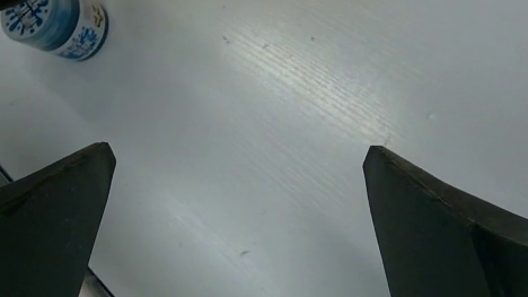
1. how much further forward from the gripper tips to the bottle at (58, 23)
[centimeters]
Close to 21 cm.
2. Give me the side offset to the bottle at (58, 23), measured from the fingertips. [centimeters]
From here, 16 cm to the left.
